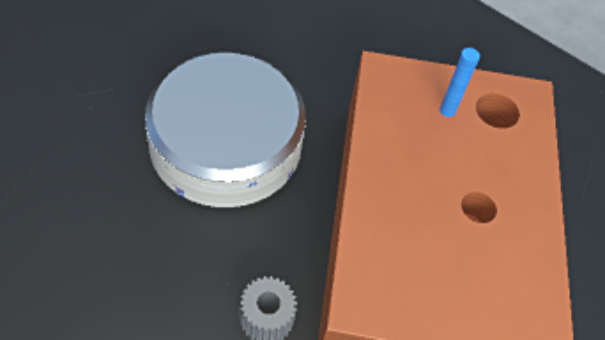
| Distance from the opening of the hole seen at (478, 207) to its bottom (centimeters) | 2.1 |
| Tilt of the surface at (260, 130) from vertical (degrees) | 90 |
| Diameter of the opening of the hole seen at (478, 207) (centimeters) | 1.7 |
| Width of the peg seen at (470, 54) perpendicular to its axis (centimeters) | 0.8 |
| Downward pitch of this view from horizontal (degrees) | 57 |
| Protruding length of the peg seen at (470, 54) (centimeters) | 4.3 |
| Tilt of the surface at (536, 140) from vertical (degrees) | 90 |
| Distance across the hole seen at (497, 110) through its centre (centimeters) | 2.2 |
